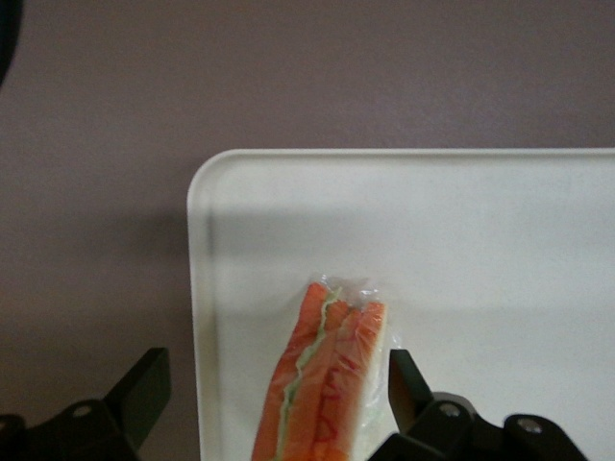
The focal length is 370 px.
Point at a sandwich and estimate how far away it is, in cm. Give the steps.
Pixel: (328, 383)
Opposite edges: (275, 369), (363, 391)
Span in the image = √((363 − 275)² + (391 − 369)²) = 91 px
Real span ≈ 4.6 cm
Distance = focal length × real span ÷ span in the image = 370 × 4.6 ÷ 91 = 18.7 cm
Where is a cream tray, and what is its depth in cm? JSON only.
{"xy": [481, 240], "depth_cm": 23.3}
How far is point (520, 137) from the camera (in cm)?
22.4
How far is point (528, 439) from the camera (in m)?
0.091
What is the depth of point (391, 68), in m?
0.223
